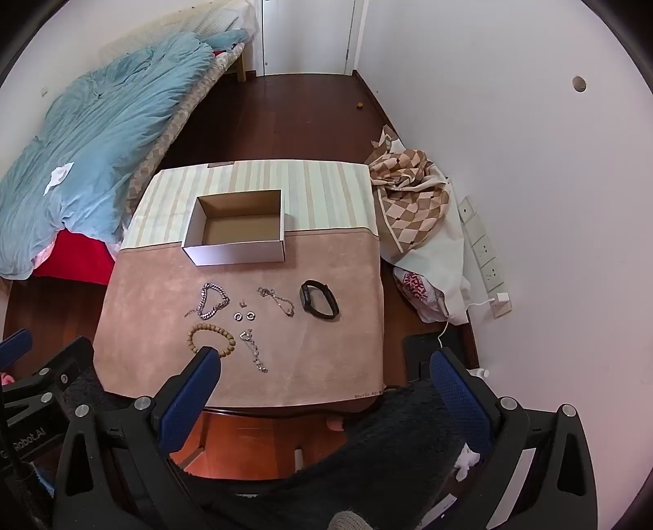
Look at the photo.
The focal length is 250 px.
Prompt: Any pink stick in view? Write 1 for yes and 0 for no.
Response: 0

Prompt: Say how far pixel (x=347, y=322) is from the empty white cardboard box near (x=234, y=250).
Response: 22.9cm

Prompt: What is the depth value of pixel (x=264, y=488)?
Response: 31.2cm

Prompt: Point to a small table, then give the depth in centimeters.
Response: (x=334, y=358), 39.6cm

